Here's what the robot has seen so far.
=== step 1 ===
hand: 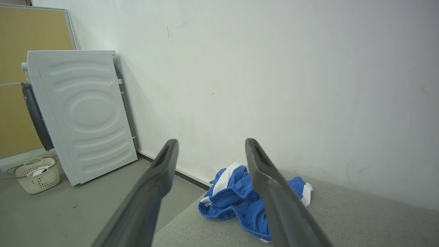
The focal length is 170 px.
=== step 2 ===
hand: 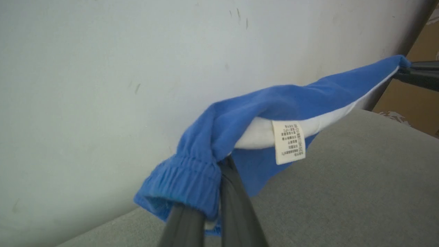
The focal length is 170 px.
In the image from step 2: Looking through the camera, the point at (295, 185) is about two hundred thirty-nine millimetres away.
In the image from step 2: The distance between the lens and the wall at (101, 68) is one hundred eighty-eight millimetres.
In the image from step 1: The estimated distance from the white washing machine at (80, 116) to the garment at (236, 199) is one thousand sixty-eight millimetres.
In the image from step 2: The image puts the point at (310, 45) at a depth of three hundred sixty-seven millimetres.
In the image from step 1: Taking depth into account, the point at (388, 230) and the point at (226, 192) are two hundred eighty-four millimetres apart.
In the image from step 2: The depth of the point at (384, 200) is two hundred fourteen millimetres.
